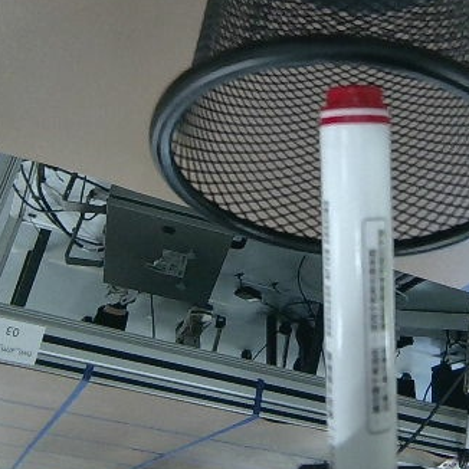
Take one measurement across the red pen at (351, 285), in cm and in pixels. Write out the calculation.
Physical size ≈ 1.5 cm
Opposite edges: (322, 286), (393, 285)
Size in pixels = √((393 - 322)² + (286 - 285)²) = 71 px
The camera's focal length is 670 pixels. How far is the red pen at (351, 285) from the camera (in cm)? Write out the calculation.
Depth = focal length × physical size / size in pixels = 670 × 1.5 / 71 = 14.2 cm
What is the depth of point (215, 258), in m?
1.78
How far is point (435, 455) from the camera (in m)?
1.14
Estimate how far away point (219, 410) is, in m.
1.03
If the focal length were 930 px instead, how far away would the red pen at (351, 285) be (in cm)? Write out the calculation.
Depth = focal length × physical size / size in pixels = 930 × 1.5 / 71 = 19.6 cm
